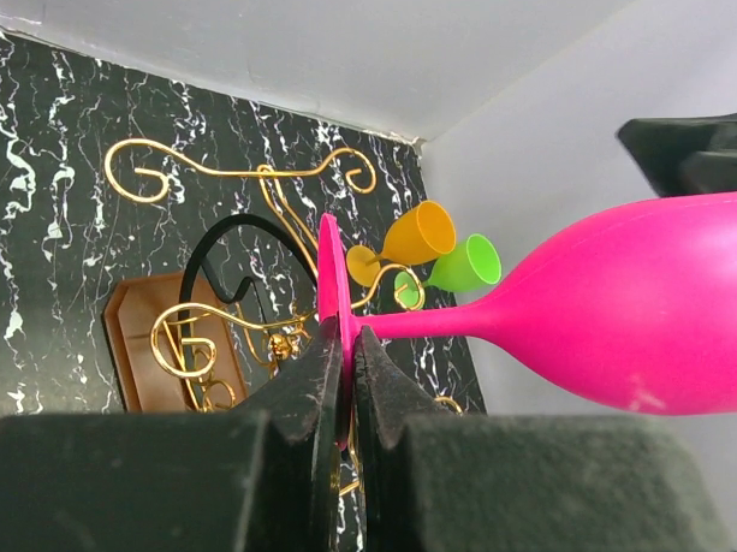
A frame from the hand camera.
Under 30 centimeters from the camera, point [158, 34]? (Y/N)

N.

Distance of point [494, 318] from the lens?

Roughly 15.9 centimeters.

Report the depth value at point [425, 410].

Roughly 8.1 centimeters.

